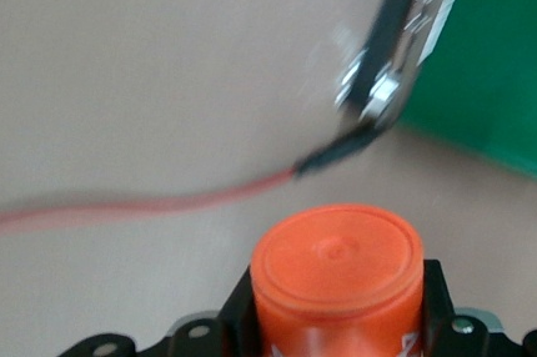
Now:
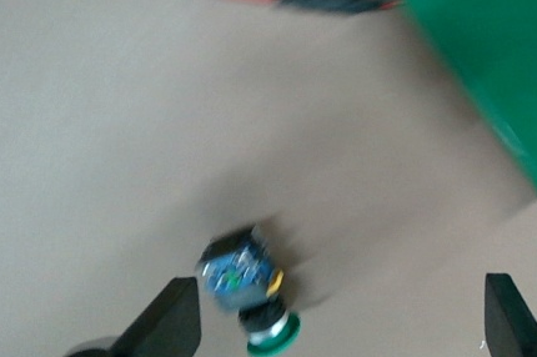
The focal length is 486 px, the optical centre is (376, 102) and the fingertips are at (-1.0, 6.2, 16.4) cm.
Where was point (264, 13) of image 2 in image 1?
[290, 188]
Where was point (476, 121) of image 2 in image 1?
[526, 182]
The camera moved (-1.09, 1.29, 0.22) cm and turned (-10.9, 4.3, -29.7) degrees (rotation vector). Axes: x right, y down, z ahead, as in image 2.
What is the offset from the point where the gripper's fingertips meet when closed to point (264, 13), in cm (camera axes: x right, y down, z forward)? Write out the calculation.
Match in image 1: (290, 188)
Lens distortion: small
Corrected for the turn = (290, 188) rotated by (10.9, -4.3, 29.7) degrees = (246, 36)
Parallax in y = 36 - 13 = 23 px
Pixels from centre = 36 - 102 = -66 px
Depth = (focal length * move down - pixels from centre * move ahead) / parallax = (486 * 1.29 - (-66) * 0.22) / 23 = (626.94 - (-14.52)) / 23 = 641.46 / 23 = 27.9 cm
Right of the camera = (x - centre x) * depth / focal length = (264 - 376) * 27.9 / 486 = -6.4 cm
Down from the camera = (y - centre y) * depth / focal length = (13 - 102) * 27.9 / 486 = -5.1 cm
From the fingertips = (right, down, depth) - fingertips = (-6.4, -5.1, 27.9) - (-1.0, 6.2, 16.4) = (-5.4, -11.3, 11.5) cm
Between the fingers? no
